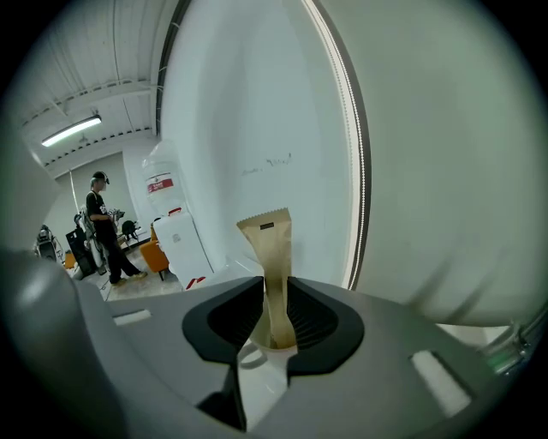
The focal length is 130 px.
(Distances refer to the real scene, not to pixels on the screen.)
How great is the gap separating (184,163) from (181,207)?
44.3 centimetres

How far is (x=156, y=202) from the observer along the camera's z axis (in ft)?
2.400

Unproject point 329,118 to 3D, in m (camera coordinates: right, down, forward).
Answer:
(0.058, -0.102, 0.112)

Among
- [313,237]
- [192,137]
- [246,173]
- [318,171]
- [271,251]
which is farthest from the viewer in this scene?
[192,137]

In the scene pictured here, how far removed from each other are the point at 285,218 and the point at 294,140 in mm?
92

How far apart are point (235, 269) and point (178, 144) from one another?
0.748 meters

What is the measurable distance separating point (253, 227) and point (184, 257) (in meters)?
1.035

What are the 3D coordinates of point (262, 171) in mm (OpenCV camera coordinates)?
(-18, -66, 185)

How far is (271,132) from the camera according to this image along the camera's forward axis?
15.0 cm

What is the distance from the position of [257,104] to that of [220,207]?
27.0cm

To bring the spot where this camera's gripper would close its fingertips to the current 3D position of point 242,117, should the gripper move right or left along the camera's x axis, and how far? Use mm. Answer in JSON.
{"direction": "left", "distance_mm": 44}

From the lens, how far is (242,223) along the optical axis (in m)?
0.114

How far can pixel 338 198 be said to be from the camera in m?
0.145

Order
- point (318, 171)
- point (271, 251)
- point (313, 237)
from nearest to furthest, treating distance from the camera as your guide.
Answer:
point (271, 251) < point (318, 171) < point (313, 237)

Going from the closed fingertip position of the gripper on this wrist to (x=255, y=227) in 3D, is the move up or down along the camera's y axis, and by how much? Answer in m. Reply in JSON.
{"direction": "up", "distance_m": 0.042}

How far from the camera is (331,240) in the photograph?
160 mm

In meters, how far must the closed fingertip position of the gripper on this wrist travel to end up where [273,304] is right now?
0.032

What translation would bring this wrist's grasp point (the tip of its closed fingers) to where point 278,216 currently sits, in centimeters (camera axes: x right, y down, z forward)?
(1.1, -5.2, 0.7)

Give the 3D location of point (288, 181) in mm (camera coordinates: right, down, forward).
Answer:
(17, -43, 160)

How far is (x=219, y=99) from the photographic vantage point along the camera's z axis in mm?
200

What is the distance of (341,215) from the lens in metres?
0.152

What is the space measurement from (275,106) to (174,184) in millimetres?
985

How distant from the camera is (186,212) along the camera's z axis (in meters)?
0.876

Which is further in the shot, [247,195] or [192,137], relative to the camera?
[192,137]

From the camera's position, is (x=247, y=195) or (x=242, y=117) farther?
(x=247, y=195)

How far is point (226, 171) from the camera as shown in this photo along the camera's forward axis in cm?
26.1

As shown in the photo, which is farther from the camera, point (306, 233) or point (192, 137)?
point (192, 137)
